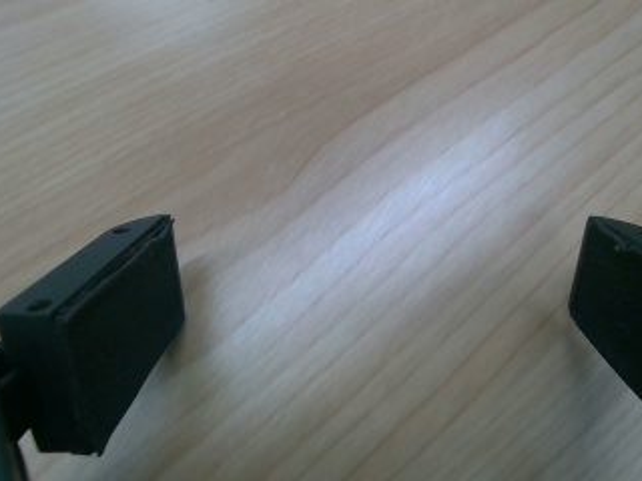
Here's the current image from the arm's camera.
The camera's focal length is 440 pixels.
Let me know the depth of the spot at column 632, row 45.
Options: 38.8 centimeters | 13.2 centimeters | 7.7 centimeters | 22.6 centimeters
13.2 centimeters

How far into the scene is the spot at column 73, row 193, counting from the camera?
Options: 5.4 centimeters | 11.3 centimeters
11.3 centimeters

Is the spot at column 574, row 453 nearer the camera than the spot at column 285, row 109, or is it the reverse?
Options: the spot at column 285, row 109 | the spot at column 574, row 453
the spot at column 574, row 453

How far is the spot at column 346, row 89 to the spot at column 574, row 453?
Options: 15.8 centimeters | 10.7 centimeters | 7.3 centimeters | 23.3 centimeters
10.7 centimeters

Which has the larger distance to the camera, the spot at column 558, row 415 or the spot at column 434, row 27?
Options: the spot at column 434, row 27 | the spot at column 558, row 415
the spot at column 434, row 27

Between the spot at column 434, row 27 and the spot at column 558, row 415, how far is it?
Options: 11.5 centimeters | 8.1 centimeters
11.5 centimeters

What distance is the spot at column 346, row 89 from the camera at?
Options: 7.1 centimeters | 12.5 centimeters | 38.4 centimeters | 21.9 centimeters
12.5 centimeters

